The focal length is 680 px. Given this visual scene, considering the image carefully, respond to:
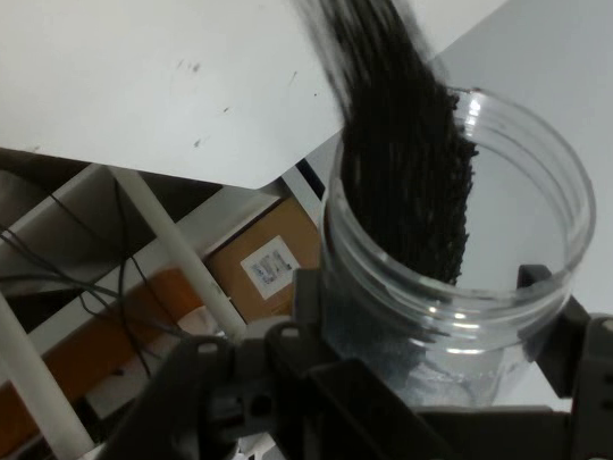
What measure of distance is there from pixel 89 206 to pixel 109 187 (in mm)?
58

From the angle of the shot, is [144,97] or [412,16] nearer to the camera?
[144,97]

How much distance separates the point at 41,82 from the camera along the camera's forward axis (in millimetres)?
375

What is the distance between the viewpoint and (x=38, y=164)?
4.724 feet

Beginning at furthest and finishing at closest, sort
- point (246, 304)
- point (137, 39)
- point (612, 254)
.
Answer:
point (246, 304) > point (612, 254) > point (137, 39)

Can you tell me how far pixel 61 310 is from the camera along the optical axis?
1.257 m

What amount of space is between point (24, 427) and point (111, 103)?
1.015m

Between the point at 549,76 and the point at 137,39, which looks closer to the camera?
the point at 137,39

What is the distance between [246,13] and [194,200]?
3.116ft

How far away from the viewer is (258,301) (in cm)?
136.5

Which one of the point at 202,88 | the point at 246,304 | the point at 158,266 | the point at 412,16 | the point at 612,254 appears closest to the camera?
the point at 202,88

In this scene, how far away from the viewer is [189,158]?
1.992 feet

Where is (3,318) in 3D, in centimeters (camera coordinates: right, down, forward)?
(-33.4, 9.8, 77.4)

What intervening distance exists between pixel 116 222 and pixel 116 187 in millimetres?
89

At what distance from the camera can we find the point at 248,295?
1.371 m

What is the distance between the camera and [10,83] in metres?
0.359

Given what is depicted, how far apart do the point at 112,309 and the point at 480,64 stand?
76.5cm

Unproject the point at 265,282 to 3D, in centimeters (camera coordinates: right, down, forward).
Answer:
(-8.2, 10.4, 136.1)

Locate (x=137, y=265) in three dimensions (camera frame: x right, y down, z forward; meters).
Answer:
(-0.304, 0.064, 1.251)

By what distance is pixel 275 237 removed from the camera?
1.357m

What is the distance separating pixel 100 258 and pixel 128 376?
9.97 inches

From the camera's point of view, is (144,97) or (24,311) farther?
(24,311)

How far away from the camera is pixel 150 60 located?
423 millimetres
